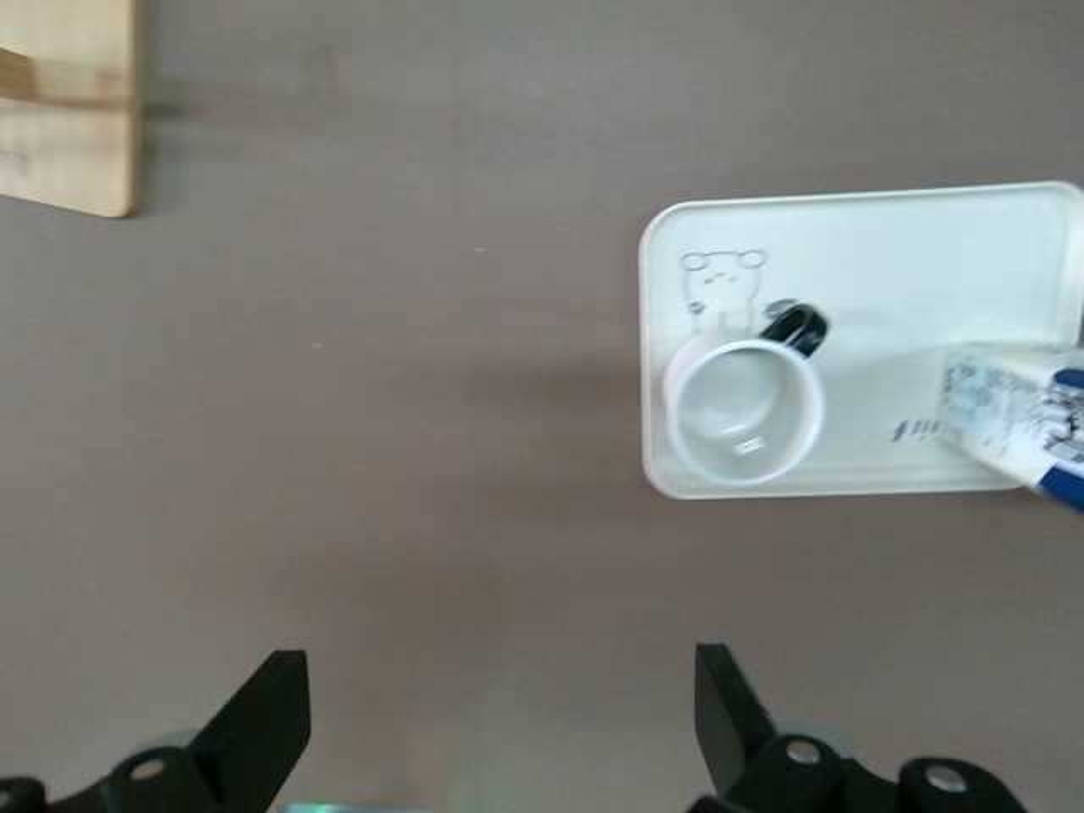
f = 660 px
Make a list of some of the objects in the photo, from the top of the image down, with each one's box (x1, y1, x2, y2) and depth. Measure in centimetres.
light wooden object: [0, 0, 142, 217], 45.1 cm
white tray: [640, 181, 1084, 498], 46.3 cm
white mug: [662, 305, 828, 486], 49.5 cm
white blue carton: [937, 344, 1084, 512], 40.8 cm

